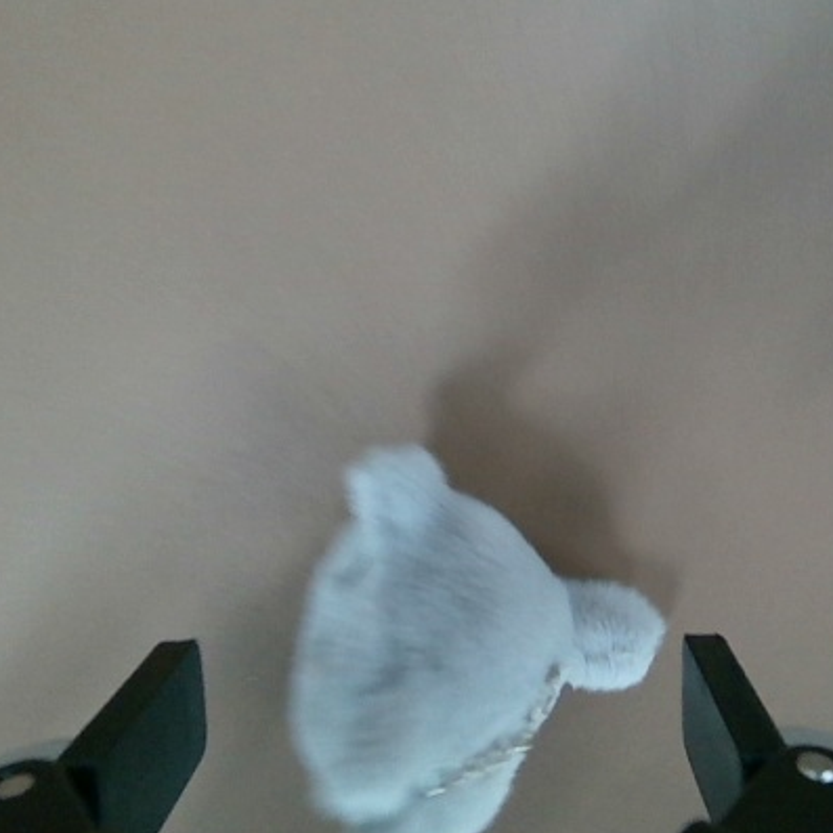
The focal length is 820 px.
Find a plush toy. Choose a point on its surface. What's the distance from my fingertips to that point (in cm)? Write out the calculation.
Where the fingertips would meet: at (444, 651), depth ≈ 16.4 cm
Plush toy: at (443, 641), depth ≈ 20.1 cm
Ahead = object depth − fingertip depth = 20.1 − 16.4 = 3.7 cm
Right of the fingertips ≈ -0.3 cm
Down from the fingertips ≈ 1.1 cm
Distance = √(ahead² + right² + down²) = √(3.7² + (-0.3)² + 1.1²) = 3.9 cm
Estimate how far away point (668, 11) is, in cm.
22.4
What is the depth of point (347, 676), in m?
0.201
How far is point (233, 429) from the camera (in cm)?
25.5
